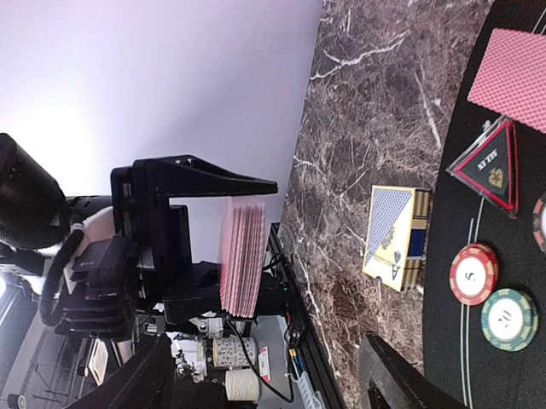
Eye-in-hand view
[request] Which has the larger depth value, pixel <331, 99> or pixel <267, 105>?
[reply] pixel <267, 105>
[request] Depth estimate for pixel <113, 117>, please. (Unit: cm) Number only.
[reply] 52.1
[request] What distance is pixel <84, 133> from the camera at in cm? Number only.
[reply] 52.1
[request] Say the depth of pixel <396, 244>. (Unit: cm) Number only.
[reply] 23.8
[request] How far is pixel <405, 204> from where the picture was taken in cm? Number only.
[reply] 22.9
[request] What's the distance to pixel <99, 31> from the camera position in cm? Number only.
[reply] 44.2
